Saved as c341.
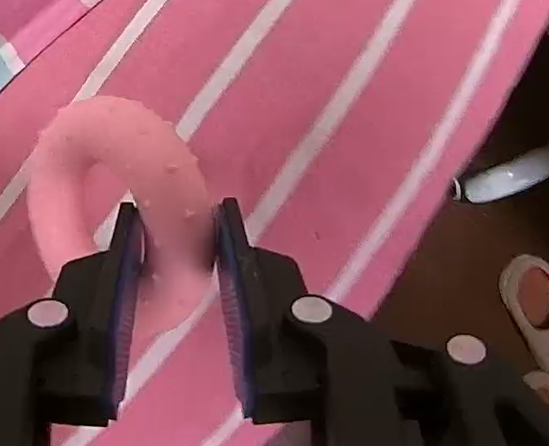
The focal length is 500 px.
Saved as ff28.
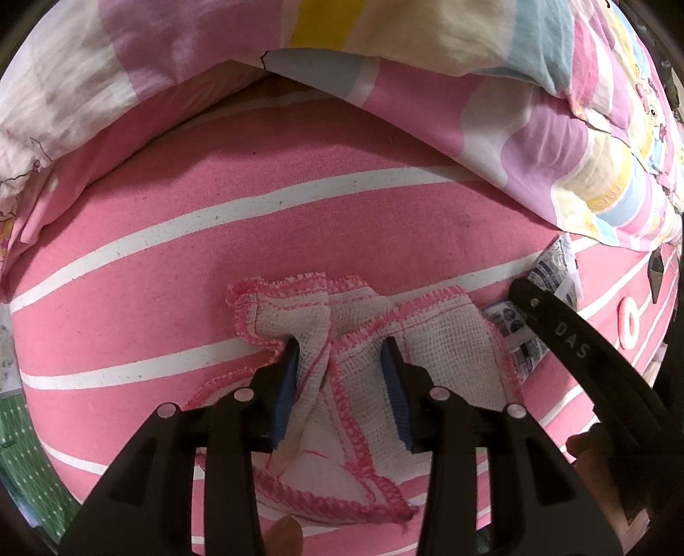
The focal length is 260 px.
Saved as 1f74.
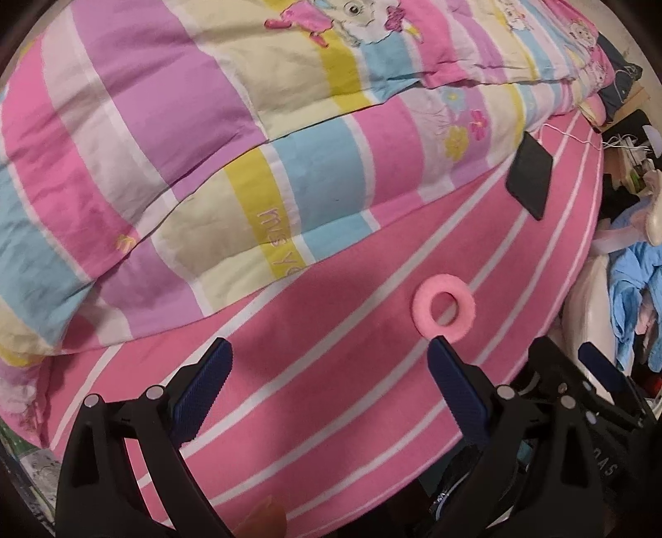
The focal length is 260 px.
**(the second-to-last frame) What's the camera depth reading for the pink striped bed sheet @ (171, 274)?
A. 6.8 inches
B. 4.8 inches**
B

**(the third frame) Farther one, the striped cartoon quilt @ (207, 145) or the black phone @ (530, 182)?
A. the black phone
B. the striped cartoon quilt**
A

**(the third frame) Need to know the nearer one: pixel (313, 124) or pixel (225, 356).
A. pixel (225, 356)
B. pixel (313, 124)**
A

